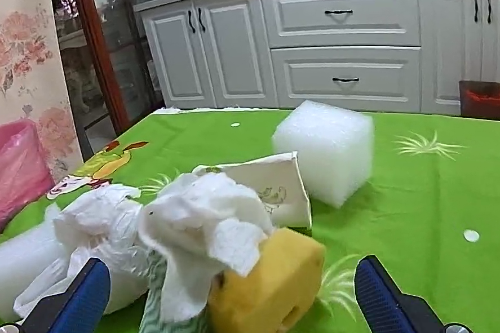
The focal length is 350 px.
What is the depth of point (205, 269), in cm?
14.8
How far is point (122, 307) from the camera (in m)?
0.20
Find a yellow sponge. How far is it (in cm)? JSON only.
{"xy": [253, 309], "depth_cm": 14.0}
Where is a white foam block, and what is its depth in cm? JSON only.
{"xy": [332, 141], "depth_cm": 23.8}
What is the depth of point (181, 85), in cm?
202.6
